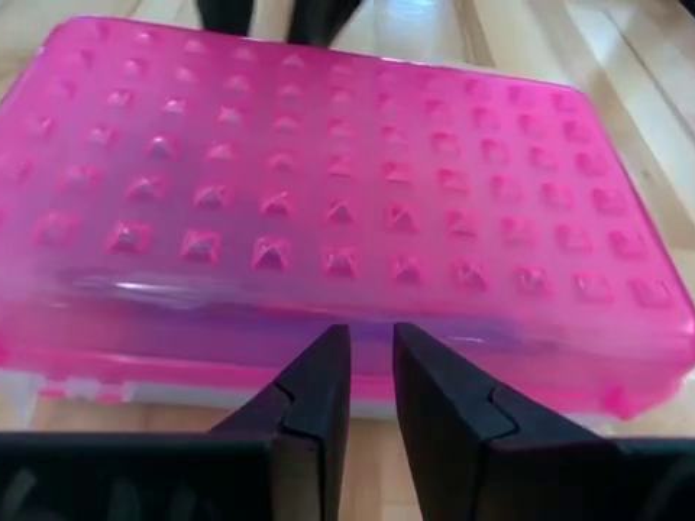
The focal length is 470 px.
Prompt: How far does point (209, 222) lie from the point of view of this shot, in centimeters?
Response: Roughly 11.7 cm from the viewpoint.

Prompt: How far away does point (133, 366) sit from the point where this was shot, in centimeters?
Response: It's roughly 11.7 cm from the lens.

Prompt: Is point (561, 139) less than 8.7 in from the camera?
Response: yes

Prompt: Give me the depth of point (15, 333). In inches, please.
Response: Approximately 4.3 in.

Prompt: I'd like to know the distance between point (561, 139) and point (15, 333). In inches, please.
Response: Roughly 6.7 in in a straight line.

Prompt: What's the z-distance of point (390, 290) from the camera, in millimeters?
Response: Close to 115 mm.

